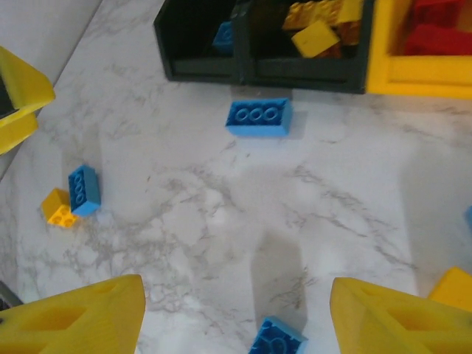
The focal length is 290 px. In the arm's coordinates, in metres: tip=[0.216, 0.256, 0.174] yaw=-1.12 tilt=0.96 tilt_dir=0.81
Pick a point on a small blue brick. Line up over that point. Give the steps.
Small blue brick: pixel (276, 341)
Spot straight below the gripper: (332, 306)
Offset right in the picture ~ -0.043 m
Offset up in the picture ~ -0.024 m
Picture right, in the arm's axes = (cos(yaw), sin(yaw)) = (cos(-1.12), sin(-1.12)) = (0.436, -0.900)
Picture up, in the arm's axes = (-sin(yaw), cos(yaw)) = (0.900, 0.436)
Move = offset right * picture right + offset up * picture up = -0.043 * (0.436, -0.900) + (-0.024) * (0.900, 0.436) = (-0.040, 0.028) m
Target = tip + move = (0.216, 0.256) + (-0.040, 0.028) = (0.176, 0.284) m
Length of the move = sqrt((-0.040)**2 + 0.028**2) = 0.049 m
Lined up before the move (within 0.02 m)? 0.049 >= 0.02, so no
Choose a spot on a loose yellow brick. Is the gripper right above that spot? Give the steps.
Loose yellow brick: pixel (59, 207)
Spot straight below the gripper: (332, 306)
Offset right in the picture ~ -0.319 m
Offset up in the picture ~ 0.118 m
Picture right, in the arm's axes = (cos(yaw), sin(yaw)) = (cos(-1.12), sin(-1.12)) = (0.436, -0.900)
Picture up, in the arm's axes = (-sin(yaw), cos(yaw)) = (0.900, 0.436)
Move = offset right * picture right + offset up * picture up = -0.319 * (0.436, -0.900) + 0.118 * (0.900, 0.436) = (-0.033, 0.339) m
Target = tip + move = (0.216, 0.256) + (-0.033, 0.339) = (0.183, 0.595) m
Length of the move = sqrt((-0.033)**2 + 0.339**2) = 0.341 m
Lined up (within 0.02 m)? 0.341 >= 0.02, so no
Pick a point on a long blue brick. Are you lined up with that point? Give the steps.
Long blue brick: pixel (258, 118)
Spot straight below the gripper: (332, 306)
Offset right in the picture ~ -0.044 m
Offset up in the picture ~ 0.171 m
Picture right, in the arm's axes = (cos(yaw), sin(yaw)) = (cos(-1.12), sin(-1.12)) = (0.436, -0.900)
Picture up, in the arm's axes = (-sin(yaw), cos(yaw)) = (0.900, 0.436)
Move = offset right * picture right + offset up * picture up = -0.044 * (0.436, -0.900) + 0.171 * (0.900, 0.436) = (0.135, 0.114) m
Target = tip + move = (0.216, 0.256) + (0.135, 0.114) = (0.351, 0.370) m
Length of the move = sqrt(0.135**2 + 0.114**2) = 0.177 m
Lined up (within 0.02 m)? 0.177 >= 0.02, so no
